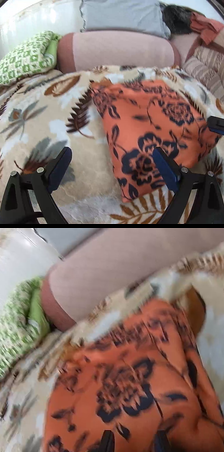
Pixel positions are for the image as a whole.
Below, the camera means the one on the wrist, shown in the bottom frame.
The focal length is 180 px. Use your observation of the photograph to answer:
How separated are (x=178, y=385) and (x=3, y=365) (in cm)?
71.6

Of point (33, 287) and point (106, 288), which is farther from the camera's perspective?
point (33, 287)

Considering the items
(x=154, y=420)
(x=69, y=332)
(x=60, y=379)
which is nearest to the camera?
(x=154, y=420)

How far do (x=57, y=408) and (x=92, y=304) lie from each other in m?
0.424

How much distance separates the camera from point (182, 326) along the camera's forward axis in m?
0.225

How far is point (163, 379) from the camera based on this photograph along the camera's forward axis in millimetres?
156

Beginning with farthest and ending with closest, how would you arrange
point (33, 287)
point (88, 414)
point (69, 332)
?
point (33, 287) > point (69, 332) > point (88, 414)

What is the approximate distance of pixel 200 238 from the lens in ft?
1.458

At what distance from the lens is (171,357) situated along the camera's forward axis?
0.178 m

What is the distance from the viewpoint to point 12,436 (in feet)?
1.305

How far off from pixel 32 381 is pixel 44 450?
1.227 ft

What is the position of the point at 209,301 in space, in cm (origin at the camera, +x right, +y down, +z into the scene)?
(16.2, -7.6, 27.6)

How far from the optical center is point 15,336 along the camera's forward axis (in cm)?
59.3

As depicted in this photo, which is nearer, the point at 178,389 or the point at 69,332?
the point at 178,389

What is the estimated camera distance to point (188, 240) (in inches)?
17.90

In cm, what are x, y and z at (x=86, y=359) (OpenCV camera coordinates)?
(-4.6, 3.4, 31.8)

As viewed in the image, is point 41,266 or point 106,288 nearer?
point 106,288

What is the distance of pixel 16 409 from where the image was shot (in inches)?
19.03

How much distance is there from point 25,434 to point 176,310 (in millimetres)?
421

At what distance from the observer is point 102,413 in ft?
0.577

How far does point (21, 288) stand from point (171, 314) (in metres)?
0.734

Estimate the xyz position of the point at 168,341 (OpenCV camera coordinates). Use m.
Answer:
(0.063, 0.000, 0.198)

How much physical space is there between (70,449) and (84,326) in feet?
1.323
